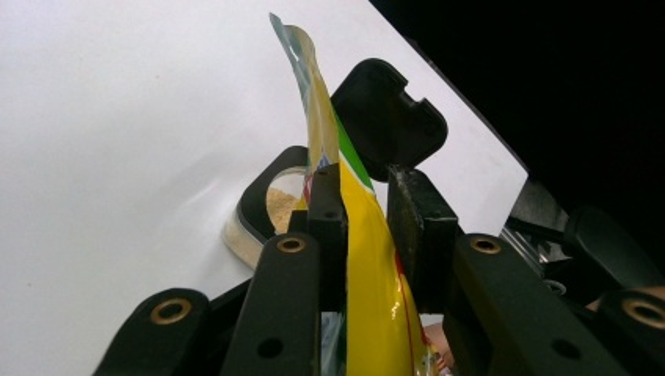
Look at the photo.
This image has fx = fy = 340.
The yellow snack bag seen at (369, 259) and pixel (350, 276) sit about 7 mm from each other.
In camera coordinates, the yellow snack bag seen at (369, 259) has a depth of 85 mm.
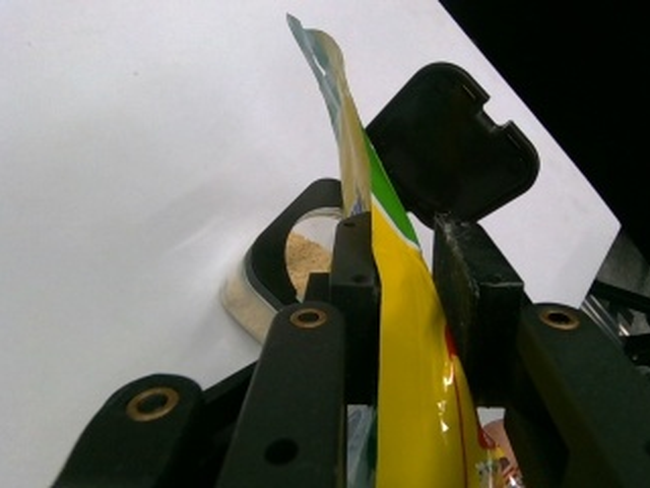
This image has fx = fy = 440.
Pixel (510, 318) and the jar seen at (281, 275) sit about 141 mm from each other.
In camera coordinates, pixel (204, 369) has a depth of 259 mm.
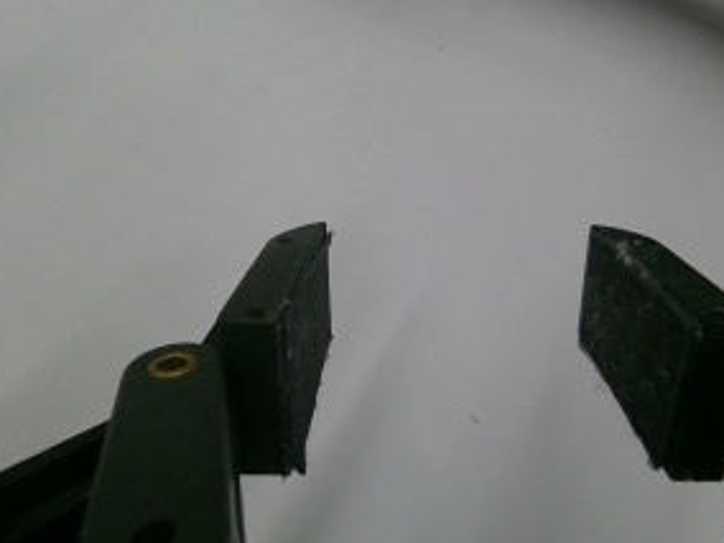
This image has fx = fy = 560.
Pixel (217, 189) and the white sheet seen at (118, 108) sit about 49 mm from each other.
In camera coordinates, the white sheet seen at (118, 108) has a depth of 205 mm.
